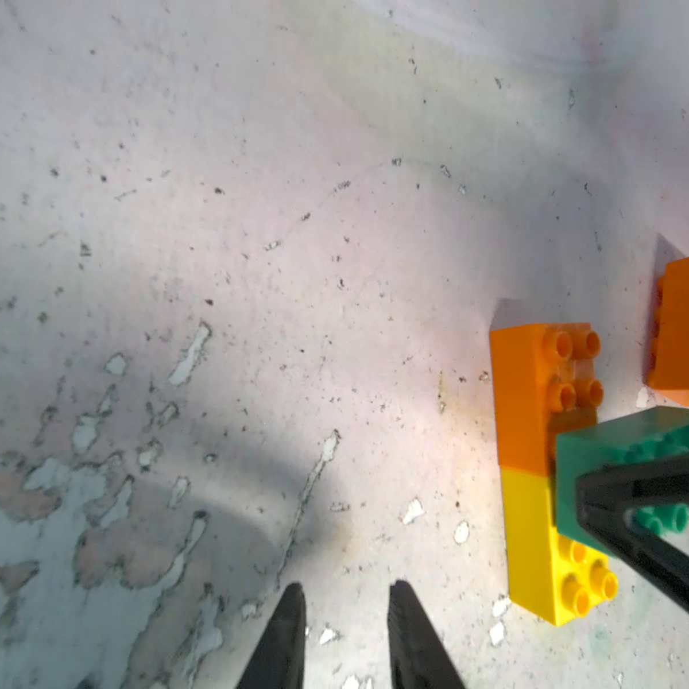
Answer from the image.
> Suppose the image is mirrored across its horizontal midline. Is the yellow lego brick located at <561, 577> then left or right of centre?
Right
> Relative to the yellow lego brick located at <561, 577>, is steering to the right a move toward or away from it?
Toward
